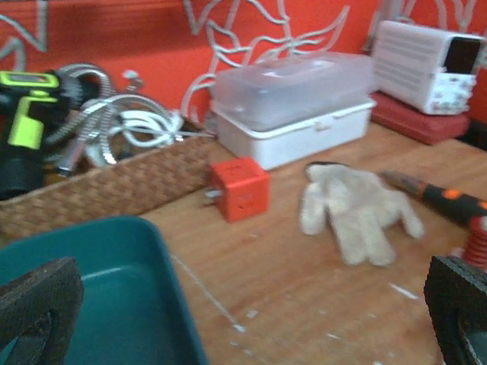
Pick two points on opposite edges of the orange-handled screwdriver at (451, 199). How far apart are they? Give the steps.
Physical span ≈ 3.6 cm
Endpoints: (445, 216), (455, 190)
Apparent span = √((455 − 445)² + (216 − 190)²) = 28 px
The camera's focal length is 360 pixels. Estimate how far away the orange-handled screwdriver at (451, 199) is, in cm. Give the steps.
Depth = focal length × physical span / apparent span = 360 × 3.6 / 28 = 46.3 cm
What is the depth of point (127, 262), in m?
0.39
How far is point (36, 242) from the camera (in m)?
0.34
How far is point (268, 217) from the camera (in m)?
0.47
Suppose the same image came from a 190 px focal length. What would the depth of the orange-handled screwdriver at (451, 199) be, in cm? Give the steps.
Depth = focal length × physical span / apparent span = 190 × 3.6 / 28 = 24.4 cm
